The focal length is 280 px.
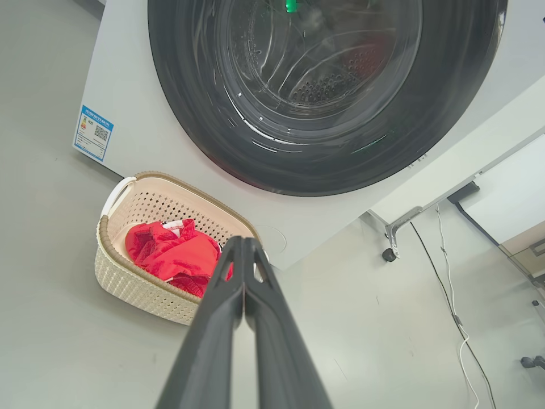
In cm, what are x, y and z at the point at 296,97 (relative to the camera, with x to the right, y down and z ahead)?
(4.3, -18.7, 49.3)

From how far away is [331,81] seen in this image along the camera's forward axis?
473mm

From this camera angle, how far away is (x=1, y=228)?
0.404 metres

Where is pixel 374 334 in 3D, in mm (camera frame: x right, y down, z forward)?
(308, 396, 872)

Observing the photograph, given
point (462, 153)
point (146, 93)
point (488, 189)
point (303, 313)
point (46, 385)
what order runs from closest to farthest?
point (46, 385)
point (146, 93)
point (303, 313)
point (462, 153)
point (488, 189)

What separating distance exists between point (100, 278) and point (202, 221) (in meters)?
0.218

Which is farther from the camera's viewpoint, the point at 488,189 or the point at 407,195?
the point at 488,189

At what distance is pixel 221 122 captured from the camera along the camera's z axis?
45.8 cm

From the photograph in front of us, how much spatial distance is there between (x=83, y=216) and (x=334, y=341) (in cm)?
66.4

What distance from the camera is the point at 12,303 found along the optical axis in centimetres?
35.9

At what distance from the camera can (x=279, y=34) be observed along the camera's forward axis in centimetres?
44.1

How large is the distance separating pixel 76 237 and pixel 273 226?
39.1 centimetres

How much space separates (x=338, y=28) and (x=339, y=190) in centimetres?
25.8

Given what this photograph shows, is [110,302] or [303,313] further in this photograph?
[303,313]

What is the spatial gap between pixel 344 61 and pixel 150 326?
54.9cm

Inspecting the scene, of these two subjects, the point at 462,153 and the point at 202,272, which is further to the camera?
the point at 462,153

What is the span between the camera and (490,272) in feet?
7.701

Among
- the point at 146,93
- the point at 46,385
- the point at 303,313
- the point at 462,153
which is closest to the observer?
the point at 46,385

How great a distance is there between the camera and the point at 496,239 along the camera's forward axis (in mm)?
3262

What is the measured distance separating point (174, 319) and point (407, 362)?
2.572 feet

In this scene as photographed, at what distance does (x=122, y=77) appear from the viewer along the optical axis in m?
0.451

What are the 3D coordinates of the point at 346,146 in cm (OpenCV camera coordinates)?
(12.2, -9.4, 46.9)

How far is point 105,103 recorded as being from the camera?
0.484m
